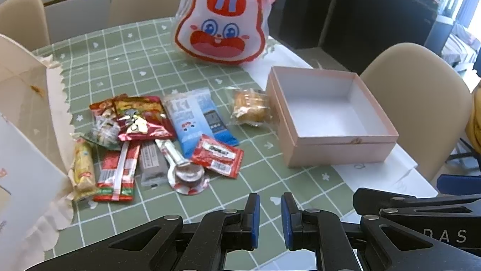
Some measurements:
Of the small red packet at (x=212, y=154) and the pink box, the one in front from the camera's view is the small red packet.
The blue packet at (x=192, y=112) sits 46.0 cm from the camera.
